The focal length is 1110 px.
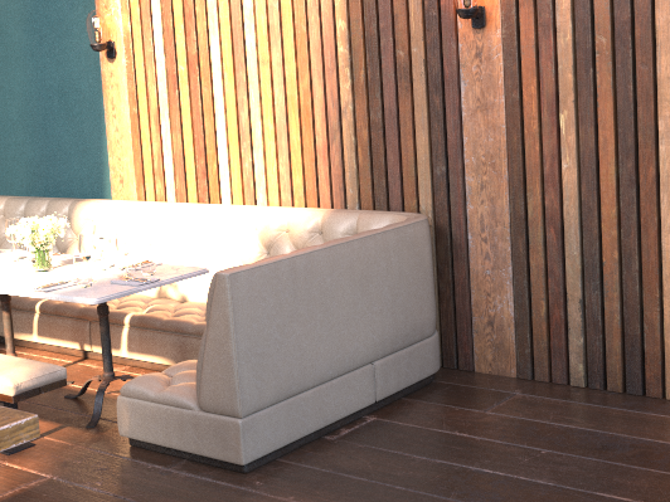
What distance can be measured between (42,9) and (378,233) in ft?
11.9

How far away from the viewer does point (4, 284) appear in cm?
554

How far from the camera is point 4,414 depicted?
7.59 feet

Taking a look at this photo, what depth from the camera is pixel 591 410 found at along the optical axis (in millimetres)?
5238

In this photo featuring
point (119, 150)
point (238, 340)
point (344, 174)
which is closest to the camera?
point (238, 340)

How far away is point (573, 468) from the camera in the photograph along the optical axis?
455 centimetres

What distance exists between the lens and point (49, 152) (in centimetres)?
787

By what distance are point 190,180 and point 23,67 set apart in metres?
1.84

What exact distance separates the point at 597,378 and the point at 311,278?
1.58m

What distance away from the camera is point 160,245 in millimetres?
6842

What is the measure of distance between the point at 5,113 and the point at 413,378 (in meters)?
4.11

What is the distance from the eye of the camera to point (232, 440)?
463 centimetres

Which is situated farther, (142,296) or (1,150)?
(1,150)

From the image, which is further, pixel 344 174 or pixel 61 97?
pixel 61 97

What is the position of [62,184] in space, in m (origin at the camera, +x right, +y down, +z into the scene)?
(-1.94, -0.47, 7.84)

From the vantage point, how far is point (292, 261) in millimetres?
4816

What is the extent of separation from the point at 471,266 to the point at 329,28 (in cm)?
153

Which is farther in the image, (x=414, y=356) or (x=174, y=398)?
(x=414, y=356)

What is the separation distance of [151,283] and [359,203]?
1403 millimetres

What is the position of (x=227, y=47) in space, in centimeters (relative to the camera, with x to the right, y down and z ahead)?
(-64, -122, 660)

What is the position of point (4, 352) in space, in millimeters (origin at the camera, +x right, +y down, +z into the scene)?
(-2072, 639, 6935)

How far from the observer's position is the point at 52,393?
6.00 meters

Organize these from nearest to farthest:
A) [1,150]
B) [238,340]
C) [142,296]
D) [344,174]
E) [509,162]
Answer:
[238,340]
[509,162]
[344,174]
[142,296]
[1,150]
